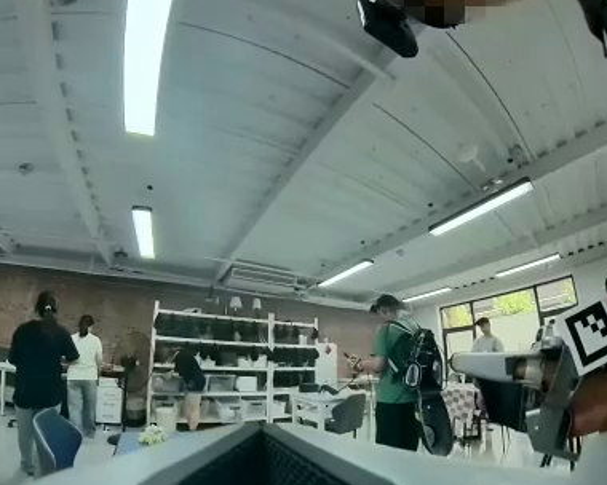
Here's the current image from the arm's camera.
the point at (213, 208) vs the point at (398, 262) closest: point at (213, 208)
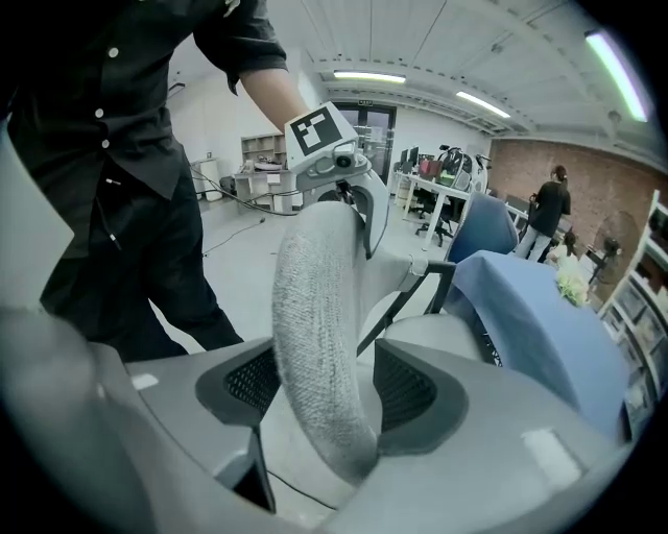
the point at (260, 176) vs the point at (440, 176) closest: point at (440, 176)
